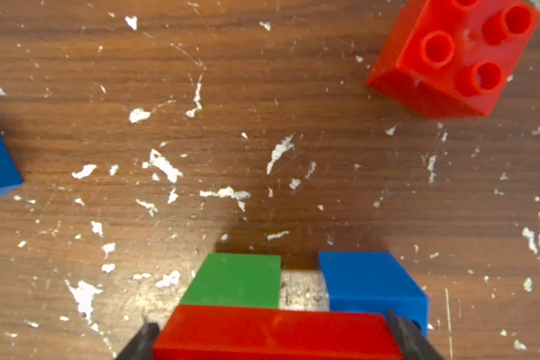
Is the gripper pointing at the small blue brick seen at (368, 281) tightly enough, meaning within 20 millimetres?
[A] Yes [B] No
[B] No
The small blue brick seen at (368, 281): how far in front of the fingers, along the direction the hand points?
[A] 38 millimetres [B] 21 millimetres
[B] 21 millimetres
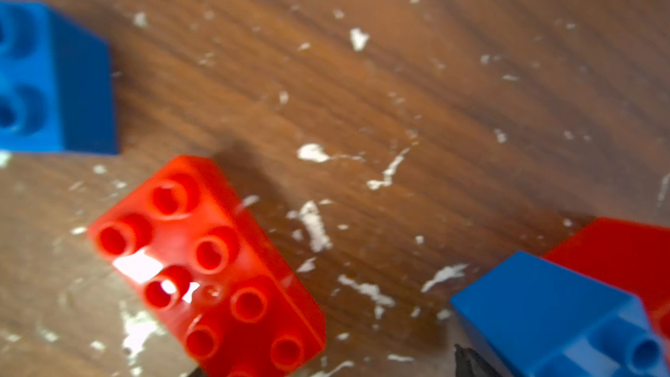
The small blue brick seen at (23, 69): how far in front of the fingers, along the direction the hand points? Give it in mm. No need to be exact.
6 millimetres
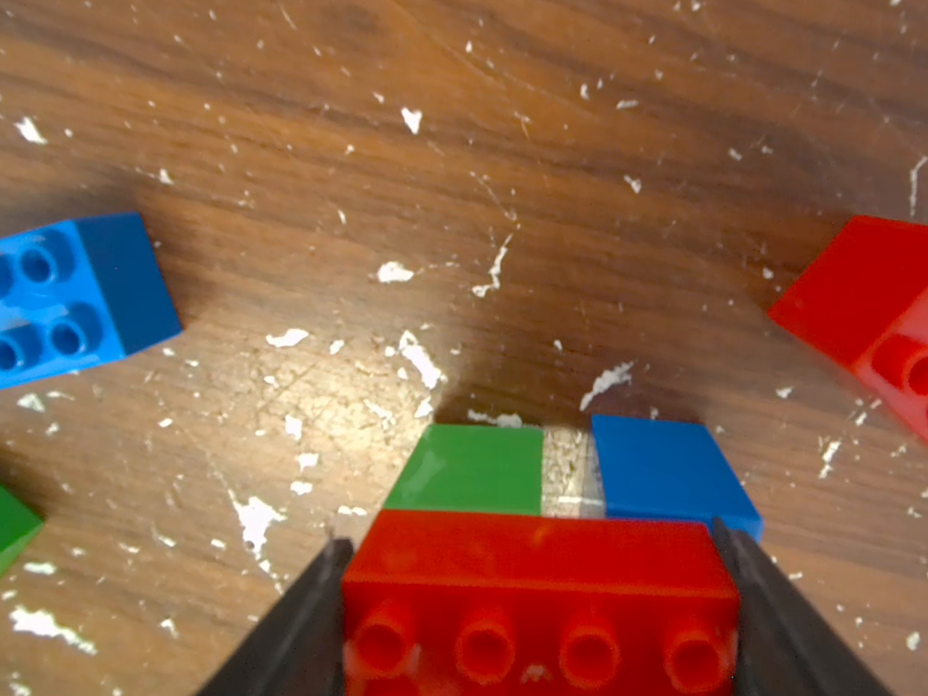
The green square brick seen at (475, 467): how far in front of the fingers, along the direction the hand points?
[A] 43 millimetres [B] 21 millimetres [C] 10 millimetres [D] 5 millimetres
[B] 21 millimetres
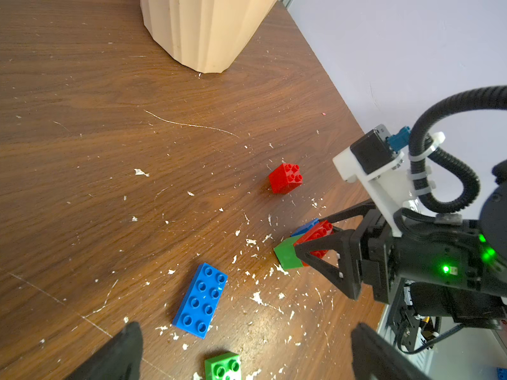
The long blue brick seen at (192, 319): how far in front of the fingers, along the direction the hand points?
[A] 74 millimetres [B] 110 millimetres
[A] 74 millimetres
